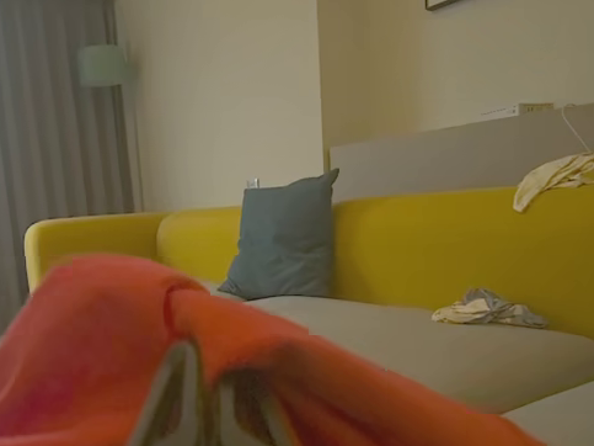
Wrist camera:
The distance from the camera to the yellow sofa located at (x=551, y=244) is 1.42 m.
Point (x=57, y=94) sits 3.42 m from the camera.
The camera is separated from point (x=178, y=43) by 3.14 m.
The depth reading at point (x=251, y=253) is 2.08 m.
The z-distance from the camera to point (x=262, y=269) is 2.02 m.
